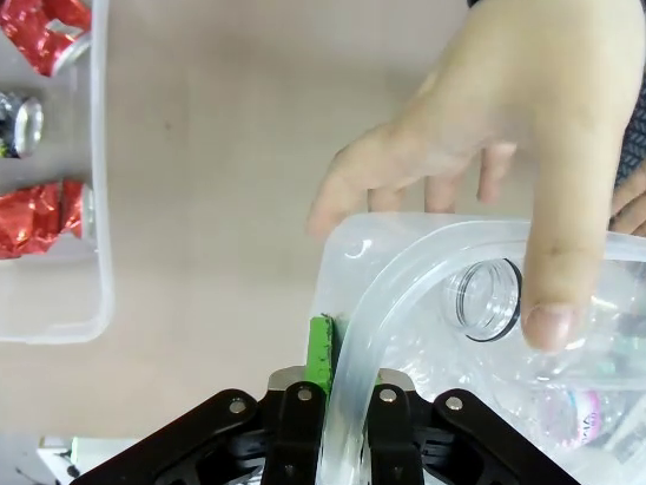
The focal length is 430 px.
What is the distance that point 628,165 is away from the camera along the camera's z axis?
493 millimetres

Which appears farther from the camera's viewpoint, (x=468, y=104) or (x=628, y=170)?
(x=628, y=170)

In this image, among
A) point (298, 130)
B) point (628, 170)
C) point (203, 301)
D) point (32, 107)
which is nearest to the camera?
point (32, 107)

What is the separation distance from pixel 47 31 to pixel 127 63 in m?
0.078

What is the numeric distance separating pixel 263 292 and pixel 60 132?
26.3 cm

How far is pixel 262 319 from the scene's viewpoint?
1.554ft

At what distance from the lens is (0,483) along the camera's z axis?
166.0 cm

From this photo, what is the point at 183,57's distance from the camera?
324 mm

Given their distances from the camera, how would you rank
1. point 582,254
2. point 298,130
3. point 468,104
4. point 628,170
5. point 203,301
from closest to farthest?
point 582,254 → point 468,104 → point 298,130 → point 203,301 → point 628,170

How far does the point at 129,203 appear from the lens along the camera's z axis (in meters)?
0.370

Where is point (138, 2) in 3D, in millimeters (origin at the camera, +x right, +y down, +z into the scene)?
(-151, -197, 290)

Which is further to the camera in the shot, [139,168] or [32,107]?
[139,168]

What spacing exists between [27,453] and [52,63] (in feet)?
7.305

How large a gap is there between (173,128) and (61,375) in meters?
0.336

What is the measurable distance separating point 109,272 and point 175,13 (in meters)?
0.253

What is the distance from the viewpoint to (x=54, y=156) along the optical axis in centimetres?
32.8

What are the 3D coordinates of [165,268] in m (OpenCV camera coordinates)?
(-0.159, 0.026, 0.413)

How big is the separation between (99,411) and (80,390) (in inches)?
1.77

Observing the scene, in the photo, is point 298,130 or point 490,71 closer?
point 490,71

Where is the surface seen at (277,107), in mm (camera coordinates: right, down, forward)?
(-40, -120, 368)

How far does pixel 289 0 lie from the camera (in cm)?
32.4

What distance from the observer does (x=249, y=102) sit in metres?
0.358

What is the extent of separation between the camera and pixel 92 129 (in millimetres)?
327
